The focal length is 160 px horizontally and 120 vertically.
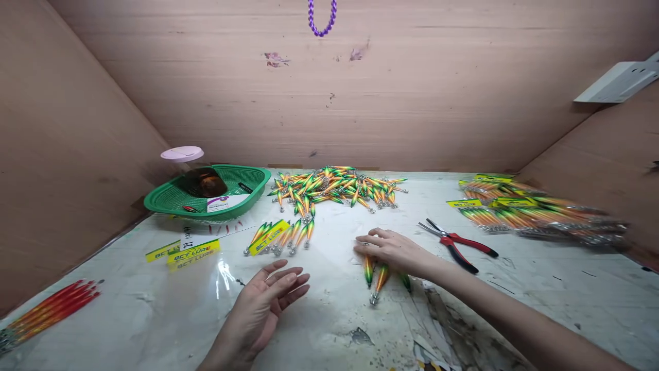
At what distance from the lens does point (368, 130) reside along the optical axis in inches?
18.22

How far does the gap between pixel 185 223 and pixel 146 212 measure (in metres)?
0.139

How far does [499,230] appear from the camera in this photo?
1.383 ft

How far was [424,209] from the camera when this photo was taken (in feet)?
1.615

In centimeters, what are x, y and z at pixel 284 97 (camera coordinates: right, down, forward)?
(-9.7, -28.7, 39.5)

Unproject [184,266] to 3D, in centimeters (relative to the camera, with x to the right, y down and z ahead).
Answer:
(-29.0, 22.0, 33.5)

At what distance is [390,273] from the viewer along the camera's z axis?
0.323 m

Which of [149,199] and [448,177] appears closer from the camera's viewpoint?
[149,199]

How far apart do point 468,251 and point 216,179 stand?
2.374ft

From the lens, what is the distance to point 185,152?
405 millimetres

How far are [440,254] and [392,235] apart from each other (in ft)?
0.496

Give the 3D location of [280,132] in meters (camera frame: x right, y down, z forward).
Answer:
(-0.128, -0.206, 0.471)

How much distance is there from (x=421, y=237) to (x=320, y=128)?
0.463 m

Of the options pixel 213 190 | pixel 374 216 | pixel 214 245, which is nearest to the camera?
pixel 214 245

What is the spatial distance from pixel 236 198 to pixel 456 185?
76.0 cm

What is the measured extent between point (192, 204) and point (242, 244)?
26.5cm

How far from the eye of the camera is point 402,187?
57.2 cm

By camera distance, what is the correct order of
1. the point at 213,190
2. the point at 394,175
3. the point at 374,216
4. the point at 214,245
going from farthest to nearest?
the point at 394,175 > the point at 213,190 > the point at 374,216 > the point at 214,245

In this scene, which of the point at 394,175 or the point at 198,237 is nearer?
the point at 198,237

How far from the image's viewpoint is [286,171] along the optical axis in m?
0.589

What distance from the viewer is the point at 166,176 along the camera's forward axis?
51.9 cm

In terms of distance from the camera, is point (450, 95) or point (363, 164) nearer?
point (450, 95)

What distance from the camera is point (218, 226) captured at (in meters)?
0.428
